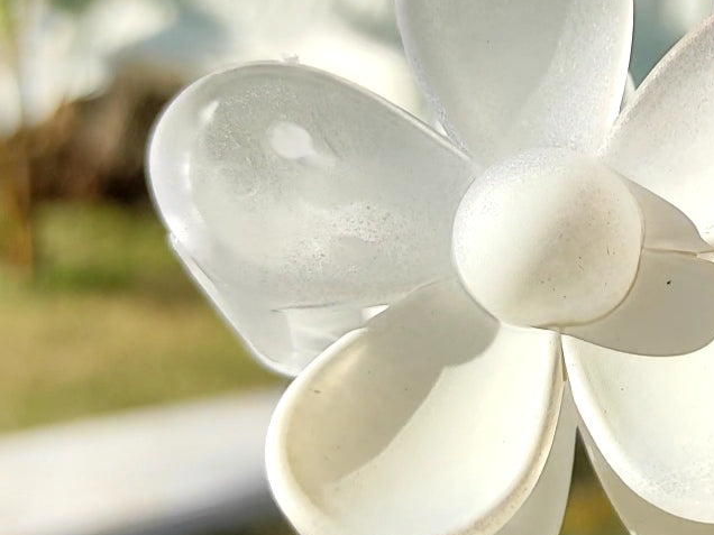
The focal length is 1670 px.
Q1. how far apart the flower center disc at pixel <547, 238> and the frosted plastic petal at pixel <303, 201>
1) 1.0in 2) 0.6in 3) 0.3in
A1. 1)

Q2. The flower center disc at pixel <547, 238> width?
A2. 0.7in.

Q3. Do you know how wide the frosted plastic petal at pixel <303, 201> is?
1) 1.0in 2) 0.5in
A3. 1)

